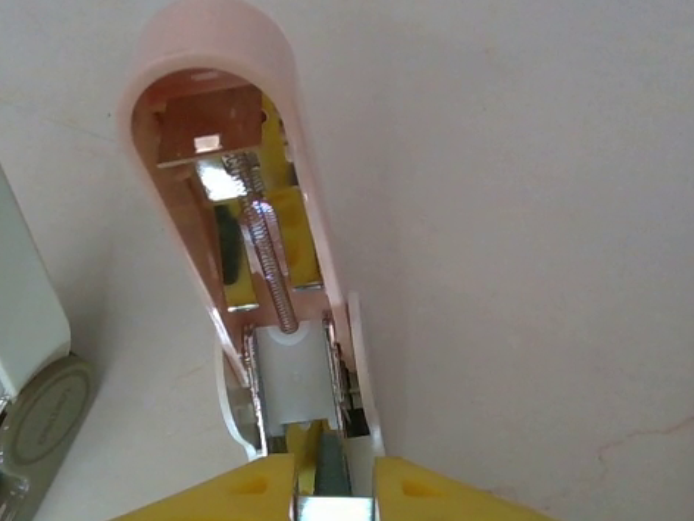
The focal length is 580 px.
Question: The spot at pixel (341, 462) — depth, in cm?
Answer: 9.9 cm

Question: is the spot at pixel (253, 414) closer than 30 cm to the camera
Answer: yes

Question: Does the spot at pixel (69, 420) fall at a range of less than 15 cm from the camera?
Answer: yes

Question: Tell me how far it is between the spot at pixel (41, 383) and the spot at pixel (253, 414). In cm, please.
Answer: 4.0 cm

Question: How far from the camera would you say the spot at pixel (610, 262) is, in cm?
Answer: 12.5 cm

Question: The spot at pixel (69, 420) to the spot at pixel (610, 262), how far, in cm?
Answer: 12.0 cm

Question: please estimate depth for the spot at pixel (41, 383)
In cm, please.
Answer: 10.5 cm

